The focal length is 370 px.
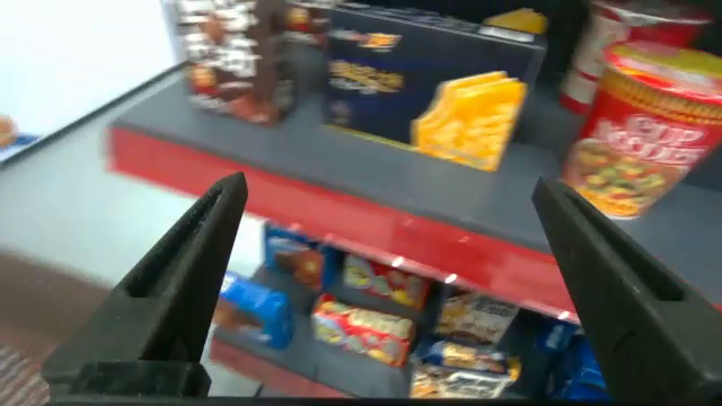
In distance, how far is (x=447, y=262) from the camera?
0.946 ft

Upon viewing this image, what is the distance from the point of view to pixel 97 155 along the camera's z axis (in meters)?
1.975

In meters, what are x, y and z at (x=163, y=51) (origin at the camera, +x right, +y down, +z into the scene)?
(-1.331, -1.055, 2.453)

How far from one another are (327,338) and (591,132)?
55.7cm

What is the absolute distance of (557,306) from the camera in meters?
0.268

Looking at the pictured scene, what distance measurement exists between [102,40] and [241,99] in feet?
8.115

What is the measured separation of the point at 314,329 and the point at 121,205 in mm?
1487

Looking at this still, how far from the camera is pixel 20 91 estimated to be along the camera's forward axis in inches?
73.59

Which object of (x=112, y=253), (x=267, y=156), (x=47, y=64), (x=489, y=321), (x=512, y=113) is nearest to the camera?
(x=512, y=113)

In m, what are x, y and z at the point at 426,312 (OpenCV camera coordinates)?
(0.127, 0.202, 0.716)

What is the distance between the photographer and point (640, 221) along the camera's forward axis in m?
0.285

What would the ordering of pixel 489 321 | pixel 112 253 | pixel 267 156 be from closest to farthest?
pixel 267 156
pixel 489 321
pixel 112 253

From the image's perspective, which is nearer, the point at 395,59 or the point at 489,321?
the point at 395,59

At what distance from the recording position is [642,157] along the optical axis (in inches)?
9.40

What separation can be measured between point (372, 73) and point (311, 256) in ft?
1.605

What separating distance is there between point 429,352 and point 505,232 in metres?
0.307

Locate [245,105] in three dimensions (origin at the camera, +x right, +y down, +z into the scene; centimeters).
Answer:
(-11.0, -9.8, 35.0)

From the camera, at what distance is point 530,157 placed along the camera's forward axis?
1.105ft

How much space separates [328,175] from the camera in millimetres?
310

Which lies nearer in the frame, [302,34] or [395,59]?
[395,59]

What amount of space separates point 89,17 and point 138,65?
374mm

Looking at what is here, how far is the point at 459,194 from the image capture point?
0.973 ft

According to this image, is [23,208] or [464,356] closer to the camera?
[464,356]
